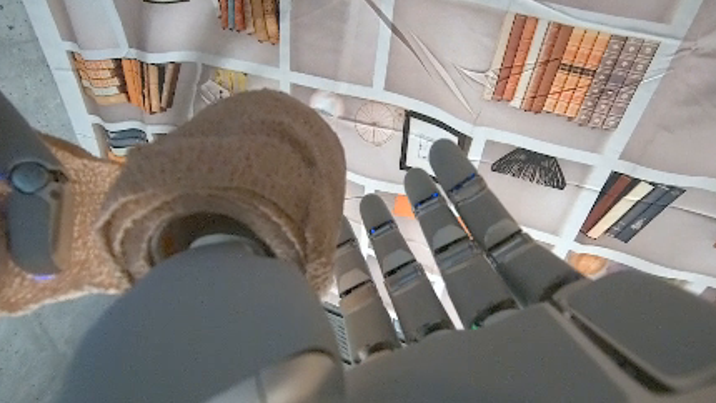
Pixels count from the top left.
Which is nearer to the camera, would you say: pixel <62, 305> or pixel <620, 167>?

Pixel <620, 167>

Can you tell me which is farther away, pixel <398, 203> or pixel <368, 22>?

Pixel <398, 203>

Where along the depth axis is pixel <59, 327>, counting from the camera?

1.109 m

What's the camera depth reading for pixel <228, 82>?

0.659 m

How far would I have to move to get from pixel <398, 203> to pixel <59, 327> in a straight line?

1.091 m

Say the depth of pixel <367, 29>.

0.564 m

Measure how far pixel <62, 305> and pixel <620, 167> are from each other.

1.397 m

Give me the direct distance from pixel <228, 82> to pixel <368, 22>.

0.259 m

